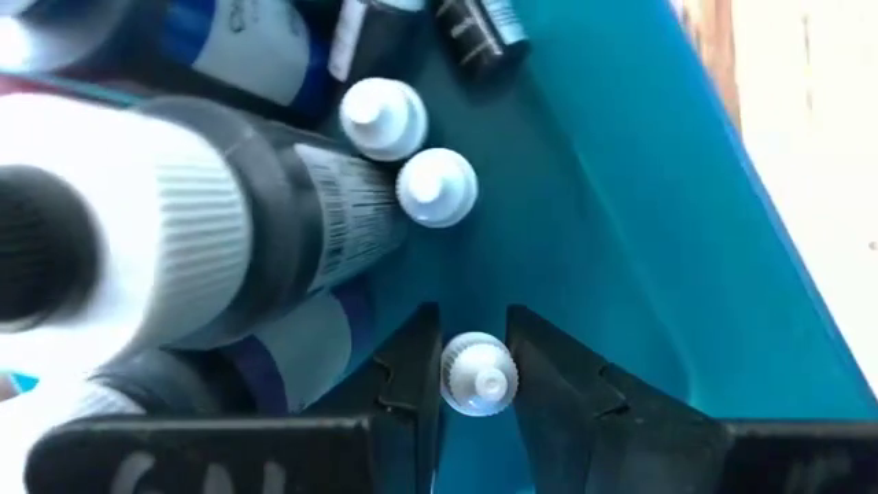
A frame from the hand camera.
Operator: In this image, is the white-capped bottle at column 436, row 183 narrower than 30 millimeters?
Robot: yes
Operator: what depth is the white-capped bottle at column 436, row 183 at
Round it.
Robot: approx. 0.09 meters
